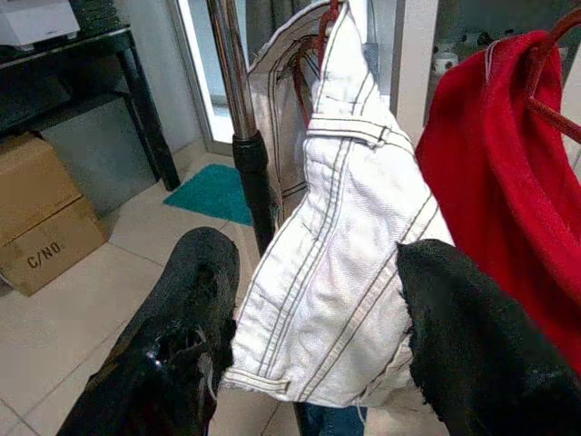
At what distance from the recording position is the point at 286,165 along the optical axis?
373 mm

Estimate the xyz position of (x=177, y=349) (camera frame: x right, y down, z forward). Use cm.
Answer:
(-2.0, 2.3, 6.2)

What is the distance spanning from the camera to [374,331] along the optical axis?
19.1 centimetres

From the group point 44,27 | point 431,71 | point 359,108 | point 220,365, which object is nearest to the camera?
point 220,365

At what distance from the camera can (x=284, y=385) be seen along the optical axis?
0.244m

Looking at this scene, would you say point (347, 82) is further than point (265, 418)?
No

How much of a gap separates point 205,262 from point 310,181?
0.450 ft

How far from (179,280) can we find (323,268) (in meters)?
0.136

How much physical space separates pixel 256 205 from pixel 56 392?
92.2 cm

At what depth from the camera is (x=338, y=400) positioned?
0.769 feet

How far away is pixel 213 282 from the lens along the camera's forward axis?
0.254 feet

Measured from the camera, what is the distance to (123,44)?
1.263m

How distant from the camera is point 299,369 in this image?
0.768 feet

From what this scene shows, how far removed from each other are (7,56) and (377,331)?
50.50 inches

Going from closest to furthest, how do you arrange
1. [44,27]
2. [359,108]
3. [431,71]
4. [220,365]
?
[220,365] < [359,108] < [431,71] < [44,27]

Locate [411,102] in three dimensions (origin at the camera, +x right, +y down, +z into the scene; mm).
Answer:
(271, -255, 817)

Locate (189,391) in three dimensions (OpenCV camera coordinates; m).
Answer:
(-0.018, 0.032, 0.065)

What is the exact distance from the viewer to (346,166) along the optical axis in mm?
185

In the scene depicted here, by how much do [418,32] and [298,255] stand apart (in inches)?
26.89

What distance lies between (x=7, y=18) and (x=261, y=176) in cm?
108.3

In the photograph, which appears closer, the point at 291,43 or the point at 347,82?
the point at 347,82

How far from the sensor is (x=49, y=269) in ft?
4.069

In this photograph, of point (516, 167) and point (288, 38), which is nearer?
point (516, 167)
